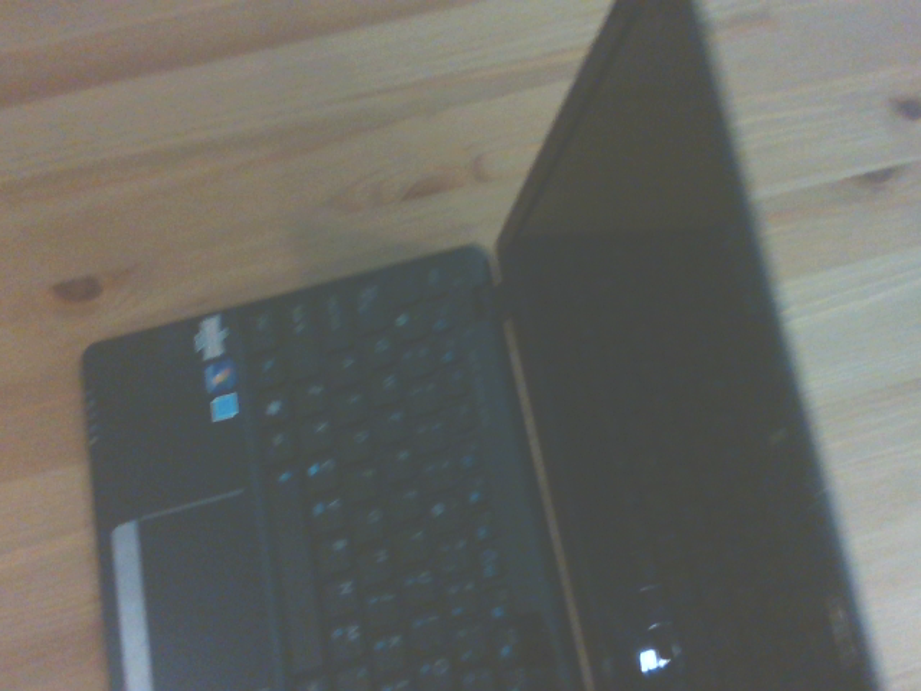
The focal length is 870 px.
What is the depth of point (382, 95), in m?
0.474
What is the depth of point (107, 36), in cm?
48.3
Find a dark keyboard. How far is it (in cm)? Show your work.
Location: (395, 589)
Edge pixels: (271, 509), (485, 475)
Size in the image = sqrt((485 - 271)^2 + (509 - 475)^2) = 217 px
True size: about 10.0 cm
Depth = focal length * true size / size in the image = 870 * 10.0 / 217 = 40.1 cm
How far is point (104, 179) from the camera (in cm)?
45.8
